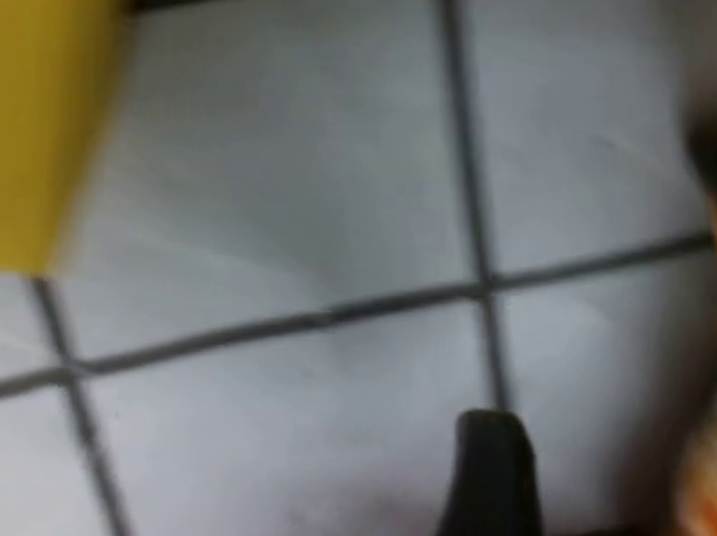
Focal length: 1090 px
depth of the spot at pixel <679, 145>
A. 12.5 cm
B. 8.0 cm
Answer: A. 12.5 cm
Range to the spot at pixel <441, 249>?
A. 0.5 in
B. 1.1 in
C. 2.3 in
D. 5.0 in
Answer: D. 5.0 in
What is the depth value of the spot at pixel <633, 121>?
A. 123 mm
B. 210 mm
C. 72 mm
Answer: A. 123 mm
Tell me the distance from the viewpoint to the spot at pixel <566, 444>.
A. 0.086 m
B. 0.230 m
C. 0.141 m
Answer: C. 0.141 m
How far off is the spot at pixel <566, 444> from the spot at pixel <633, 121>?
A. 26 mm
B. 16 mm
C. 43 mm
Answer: C. 43 mm
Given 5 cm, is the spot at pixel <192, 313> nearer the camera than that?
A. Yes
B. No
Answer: B. No
